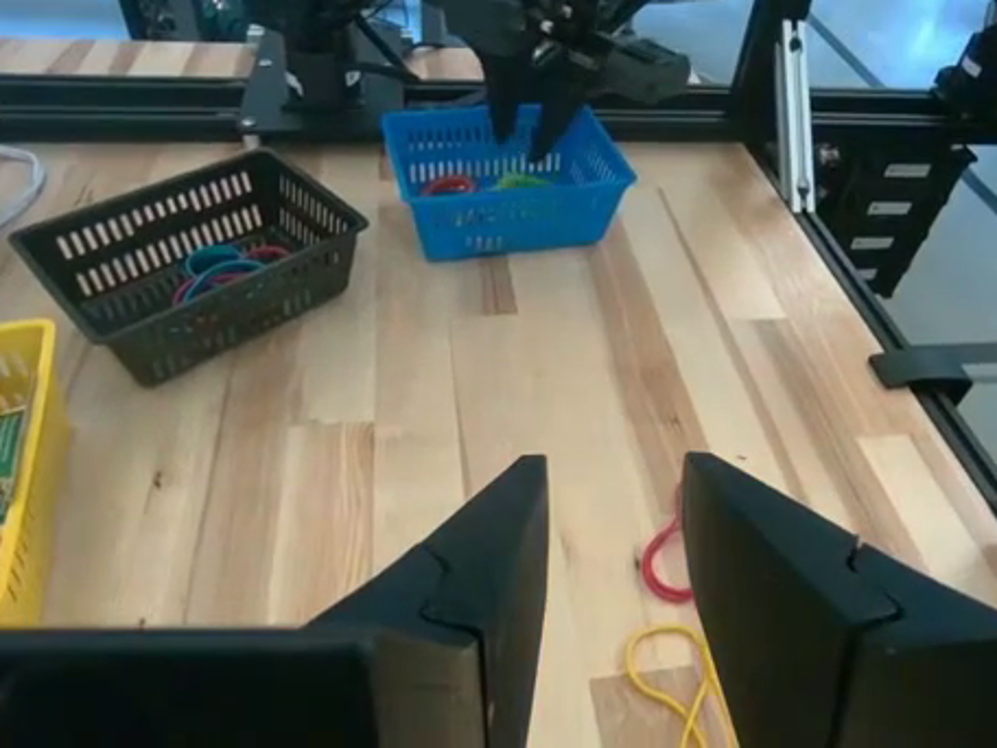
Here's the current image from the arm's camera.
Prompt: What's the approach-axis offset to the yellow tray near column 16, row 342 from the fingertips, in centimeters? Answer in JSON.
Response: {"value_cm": 21.0}

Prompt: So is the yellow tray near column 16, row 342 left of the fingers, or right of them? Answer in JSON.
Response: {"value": "left"}

